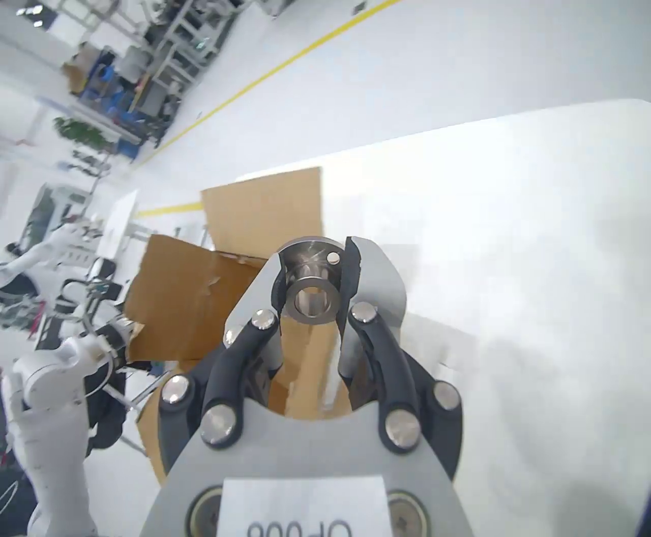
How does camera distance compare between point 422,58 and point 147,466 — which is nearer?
point 422,58

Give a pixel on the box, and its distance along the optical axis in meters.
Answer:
(197,298), 0.486 meters

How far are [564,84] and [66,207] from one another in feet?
26.981

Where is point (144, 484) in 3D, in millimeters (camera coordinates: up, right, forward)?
(-1775, -1368, 1792)

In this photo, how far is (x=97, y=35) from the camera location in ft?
13.172

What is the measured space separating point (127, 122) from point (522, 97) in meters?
5.898

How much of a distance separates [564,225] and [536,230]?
0.101 feet

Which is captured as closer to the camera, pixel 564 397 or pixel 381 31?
pixel 564 397

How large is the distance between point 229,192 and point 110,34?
21.500 ft

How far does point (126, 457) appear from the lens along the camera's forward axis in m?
2.069

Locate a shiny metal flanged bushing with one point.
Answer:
(309, 302)

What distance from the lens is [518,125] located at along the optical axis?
1.113 feet

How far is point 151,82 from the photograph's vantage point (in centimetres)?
396.3

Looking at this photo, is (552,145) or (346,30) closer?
(552,145)

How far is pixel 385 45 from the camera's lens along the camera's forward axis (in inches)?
57.49

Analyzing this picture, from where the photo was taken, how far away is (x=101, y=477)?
2.248m

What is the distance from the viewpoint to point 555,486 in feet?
0.728

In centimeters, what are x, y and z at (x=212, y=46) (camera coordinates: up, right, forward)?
(337.3, -163.3, 361.4)

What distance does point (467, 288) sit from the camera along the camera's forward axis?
33.3cm
